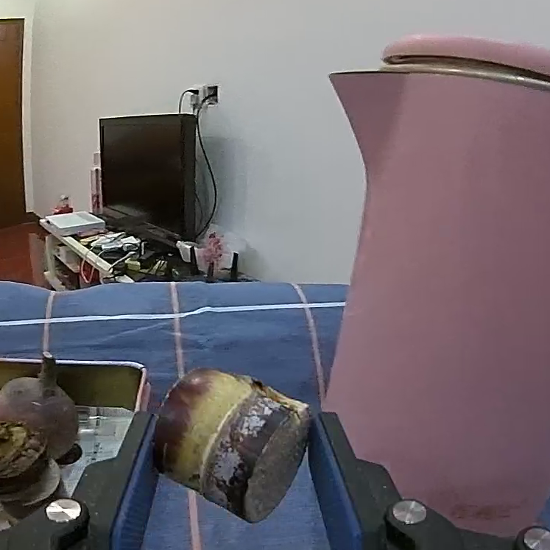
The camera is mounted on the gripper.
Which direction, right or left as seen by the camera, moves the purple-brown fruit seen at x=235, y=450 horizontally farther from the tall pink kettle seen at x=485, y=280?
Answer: left
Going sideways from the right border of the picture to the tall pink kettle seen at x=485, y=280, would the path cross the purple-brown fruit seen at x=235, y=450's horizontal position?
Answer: no
